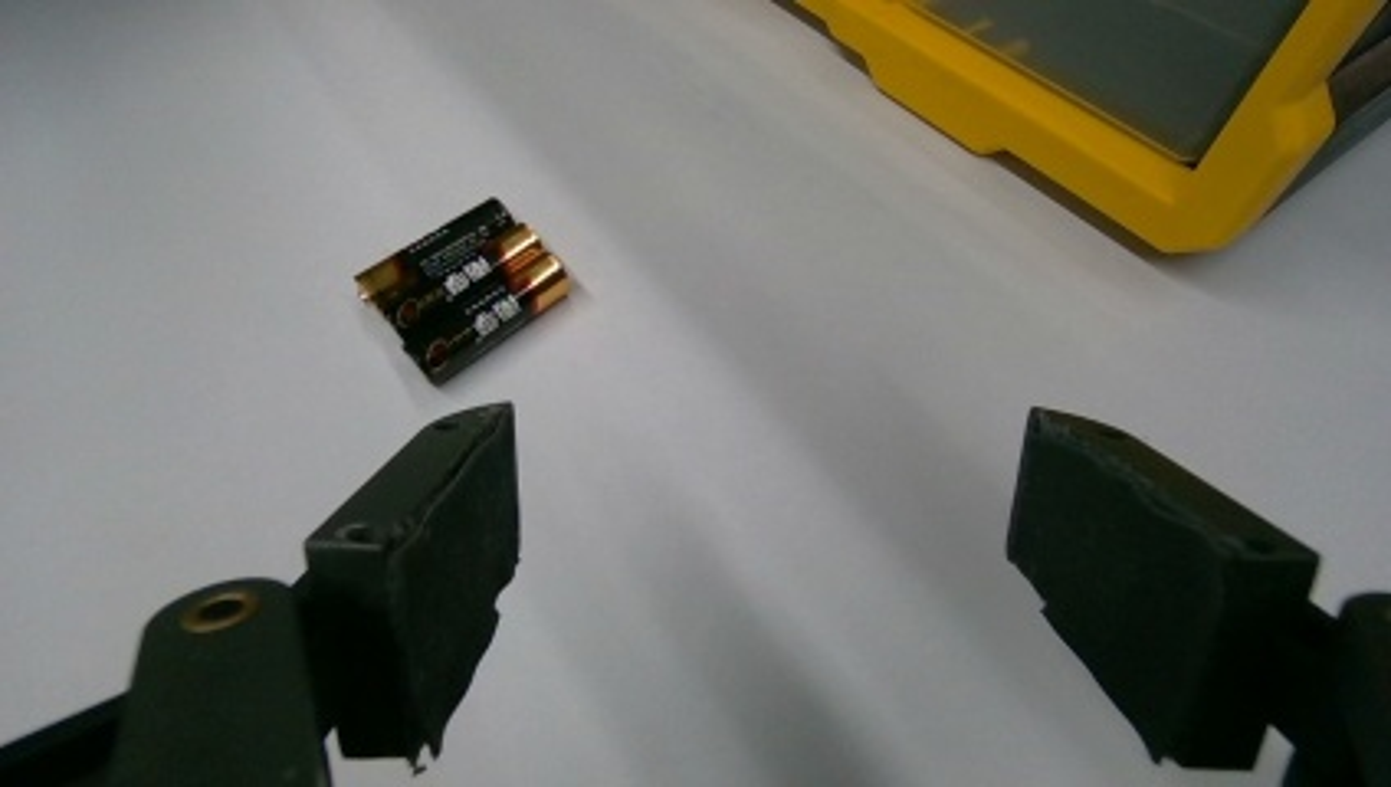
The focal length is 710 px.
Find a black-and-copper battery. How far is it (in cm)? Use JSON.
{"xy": [477, 280], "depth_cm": 20.6}
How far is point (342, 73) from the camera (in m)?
0.281
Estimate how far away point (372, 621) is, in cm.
6.7
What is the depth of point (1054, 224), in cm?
21.8
